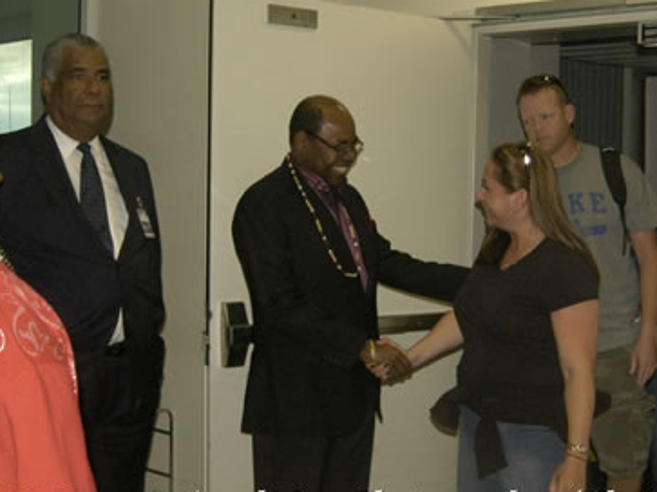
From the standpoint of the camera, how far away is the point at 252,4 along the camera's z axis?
10.7ft

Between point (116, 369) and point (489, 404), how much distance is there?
42.3 inches

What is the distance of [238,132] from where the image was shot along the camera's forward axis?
10.7 feet

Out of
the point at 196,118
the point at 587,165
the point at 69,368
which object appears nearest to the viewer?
the point at 69,368

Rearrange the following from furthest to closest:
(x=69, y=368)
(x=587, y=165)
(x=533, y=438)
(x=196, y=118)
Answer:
(x=196, y=118)
(x=587, y=165)
(x=533, y=438)
(x=69, y=368)

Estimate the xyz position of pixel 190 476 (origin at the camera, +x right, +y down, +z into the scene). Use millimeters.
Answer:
(-572, 963, 4171)

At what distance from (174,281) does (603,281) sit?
5.86 ft

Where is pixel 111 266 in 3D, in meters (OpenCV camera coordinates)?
(-0.61, 0.06, 2.88)

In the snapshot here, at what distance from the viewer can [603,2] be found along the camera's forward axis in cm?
340

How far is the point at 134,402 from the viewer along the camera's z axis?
2.98 meters

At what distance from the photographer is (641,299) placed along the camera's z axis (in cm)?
347

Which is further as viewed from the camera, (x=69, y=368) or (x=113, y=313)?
(x=113, y=313)

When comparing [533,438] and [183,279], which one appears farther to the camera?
[183,279]

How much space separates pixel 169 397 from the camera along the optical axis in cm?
426

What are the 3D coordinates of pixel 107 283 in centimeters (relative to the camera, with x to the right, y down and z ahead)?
(-62, 11, 286)

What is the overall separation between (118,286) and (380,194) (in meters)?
1.09

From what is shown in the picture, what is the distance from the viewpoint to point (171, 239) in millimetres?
4214

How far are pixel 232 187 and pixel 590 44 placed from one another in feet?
7.51

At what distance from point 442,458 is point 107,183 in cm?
165

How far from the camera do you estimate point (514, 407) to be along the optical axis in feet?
8.57

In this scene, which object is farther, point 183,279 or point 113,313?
point 183,279

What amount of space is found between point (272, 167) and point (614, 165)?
117cm

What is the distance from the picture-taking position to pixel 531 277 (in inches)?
102
